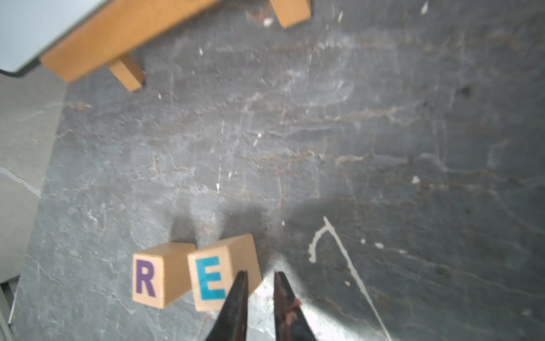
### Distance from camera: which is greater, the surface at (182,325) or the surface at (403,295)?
Probably the surface at (182,325).

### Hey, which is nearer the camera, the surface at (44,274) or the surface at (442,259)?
It's the surface at (442,259).

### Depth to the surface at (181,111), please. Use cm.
I'd estimate 15.9 centimetres.

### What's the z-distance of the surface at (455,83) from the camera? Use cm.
About 8.8 centimetres.

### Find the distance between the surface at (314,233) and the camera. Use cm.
I'd estimate 11.0 centimetres.

